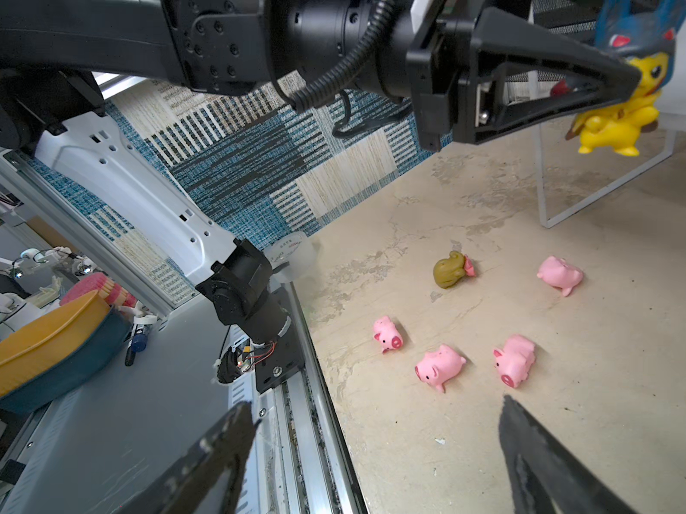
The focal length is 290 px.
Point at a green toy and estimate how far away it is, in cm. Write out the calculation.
Pixel: (451, 274)
Endpoints: (433, 276), (470, 260)
Span in pixels = sqrt((470 - 433)**2 + (276 - 260)**2) = 40 px
Actual span ~ 5.1 cm
Depth = focal length * actual span / span in pixels = 290 * 5.1 / 40 = 37.0 cm
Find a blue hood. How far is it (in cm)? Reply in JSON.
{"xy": [616, 107], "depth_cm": 15.2}
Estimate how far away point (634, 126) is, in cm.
15.3
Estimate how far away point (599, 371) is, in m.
0.26
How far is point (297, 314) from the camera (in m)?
0.49
